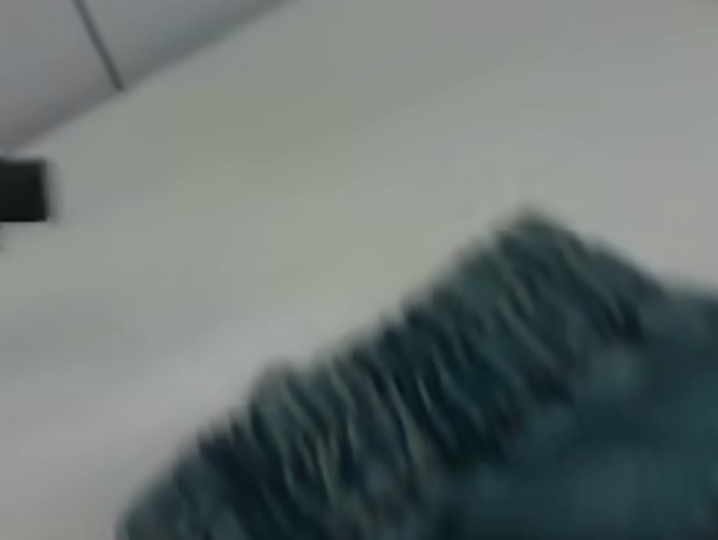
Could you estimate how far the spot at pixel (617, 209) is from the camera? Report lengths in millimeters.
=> 609 mm
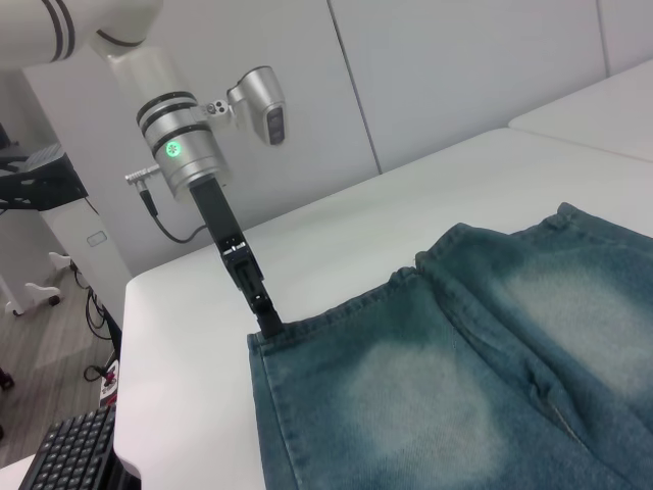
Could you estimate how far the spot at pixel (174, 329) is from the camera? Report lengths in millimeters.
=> 679 mm
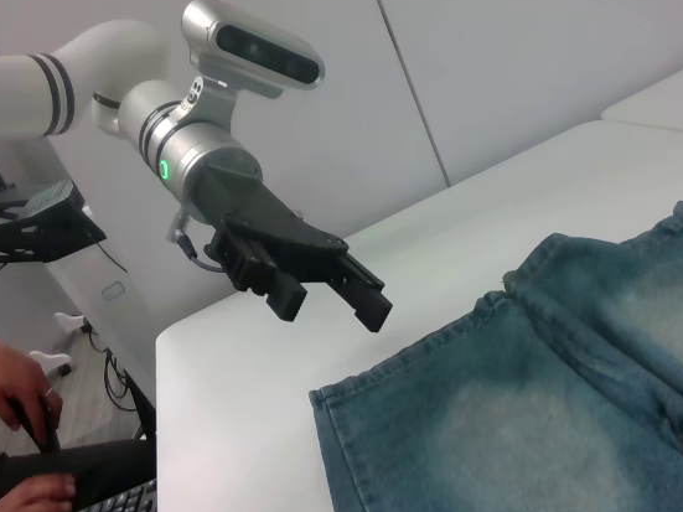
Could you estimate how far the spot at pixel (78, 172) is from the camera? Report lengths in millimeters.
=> 832 mm
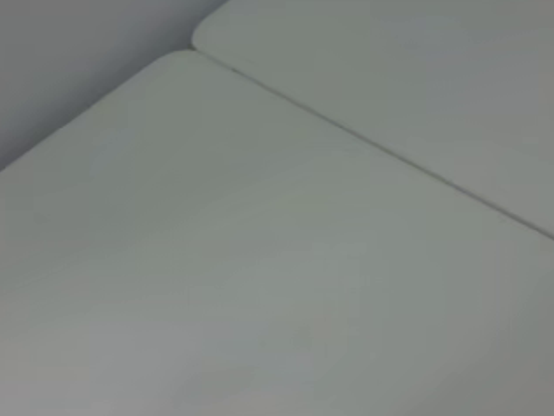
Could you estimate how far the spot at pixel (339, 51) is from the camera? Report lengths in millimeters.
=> 769 mm
